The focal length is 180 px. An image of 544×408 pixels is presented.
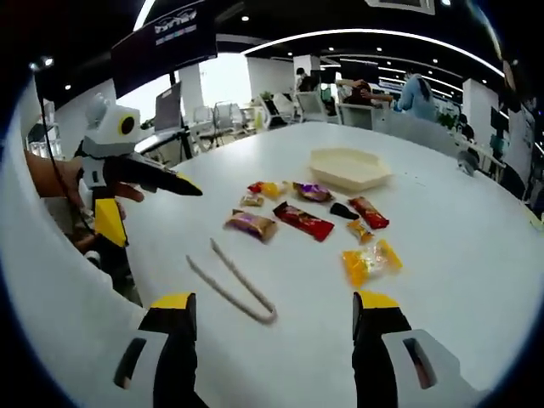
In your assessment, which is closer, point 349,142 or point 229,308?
point 229,308

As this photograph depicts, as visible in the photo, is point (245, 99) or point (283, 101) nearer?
point (283, 101)

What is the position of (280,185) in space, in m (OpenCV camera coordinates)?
(0.011, -0.048, 0.346)

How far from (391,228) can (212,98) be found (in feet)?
17.082

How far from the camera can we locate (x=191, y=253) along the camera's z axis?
24.1 cm

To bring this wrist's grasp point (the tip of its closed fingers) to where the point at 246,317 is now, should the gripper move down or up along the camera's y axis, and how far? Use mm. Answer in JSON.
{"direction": "down", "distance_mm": 57}

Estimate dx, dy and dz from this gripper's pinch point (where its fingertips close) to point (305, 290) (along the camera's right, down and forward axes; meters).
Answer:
(0.022, 0.034, 0.058)

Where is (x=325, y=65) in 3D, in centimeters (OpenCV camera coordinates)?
(182.7, -523.9, 474.5)

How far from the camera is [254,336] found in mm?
145

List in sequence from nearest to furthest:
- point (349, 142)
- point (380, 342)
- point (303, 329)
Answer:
point (380, 342), point (303, 329), point (349, 142)

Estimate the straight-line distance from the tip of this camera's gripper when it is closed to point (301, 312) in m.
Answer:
0.064

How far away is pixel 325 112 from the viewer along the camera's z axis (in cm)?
189.7

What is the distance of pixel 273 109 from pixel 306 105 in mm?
497

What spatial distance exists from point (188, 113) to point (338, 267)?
16.253ft

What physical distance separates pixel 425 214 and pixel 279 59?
6701 millimetres

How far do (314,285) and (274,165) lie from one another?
36.1 centimetres

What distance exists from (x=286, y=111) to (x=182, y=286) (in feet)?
11.180

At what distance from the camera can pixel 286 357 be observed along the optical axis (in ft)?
0.411

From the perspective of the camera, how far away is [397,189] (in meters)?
0.342

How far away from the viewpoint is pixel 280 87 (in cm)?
503.9

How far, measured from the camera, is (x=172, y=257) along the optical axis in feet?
0.767

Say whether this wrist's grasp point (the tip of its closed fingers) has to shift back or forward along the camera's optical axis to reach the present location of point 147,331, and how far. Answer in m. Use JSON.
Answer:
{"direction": "back", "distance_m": 0.082}

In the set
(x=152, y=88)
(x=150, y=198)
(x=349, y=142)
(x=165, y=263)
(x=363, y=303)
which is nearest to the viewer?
(x=363, y=303)

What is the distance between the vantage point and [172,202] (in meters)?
0.367

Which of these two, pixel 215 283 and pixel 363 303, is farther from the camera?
pixel 215 283

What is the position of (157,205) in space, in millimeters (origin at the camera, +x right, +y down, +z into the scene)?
(-283, -13, 367)

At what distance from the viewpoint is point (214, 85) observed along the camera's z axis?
3854 mm
